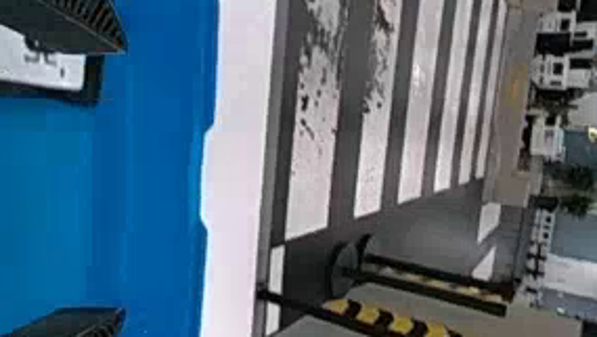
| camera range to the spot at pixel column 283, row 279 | 2.118 metres |
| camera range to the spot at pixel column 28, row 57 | 0.282 metres |
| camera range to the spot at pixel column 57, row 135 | 0.341 metres |
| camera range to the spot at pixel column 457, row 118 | 4.492 metres |
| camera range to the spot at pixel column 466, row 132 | 4.885 metres |
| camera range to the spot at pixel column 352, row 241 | 2.699 metres |
